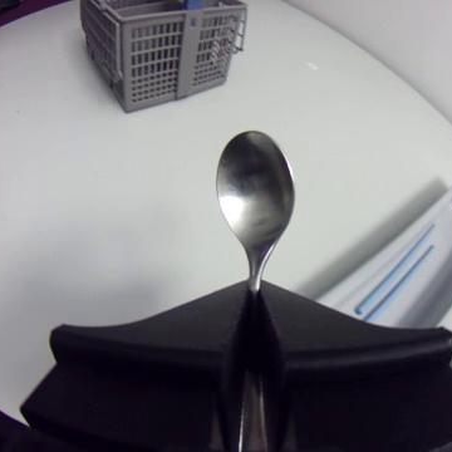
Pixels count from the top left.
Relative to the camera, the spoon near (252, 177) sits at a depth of 9.8 centimetres.
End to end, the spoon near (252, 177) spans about 4.5 centimetres.
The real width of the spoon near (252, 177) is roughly 2.4 centimetres.
